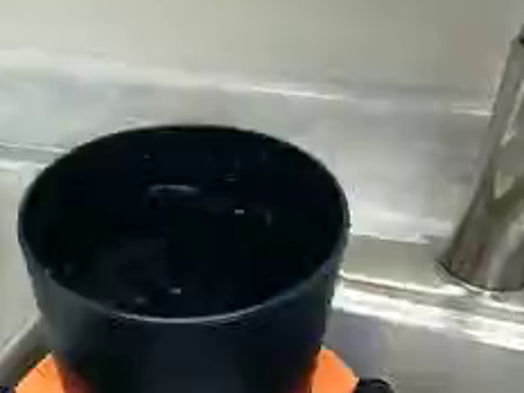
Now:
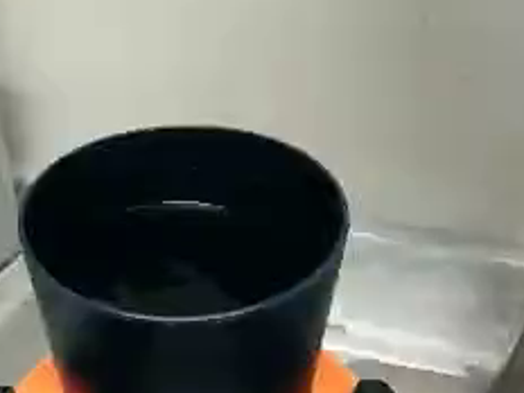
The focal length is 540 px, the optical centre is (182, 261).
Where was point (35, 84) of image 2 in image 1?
out of view
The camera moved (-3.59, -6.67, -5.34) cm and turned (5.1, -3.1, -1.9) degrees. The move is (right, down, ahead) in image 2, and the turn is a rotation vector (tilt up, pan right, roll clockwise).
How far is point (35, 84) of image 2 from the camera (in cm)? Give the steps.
Match in image 1: out of view, so can't triangulate
Depth: about 56.1 cm
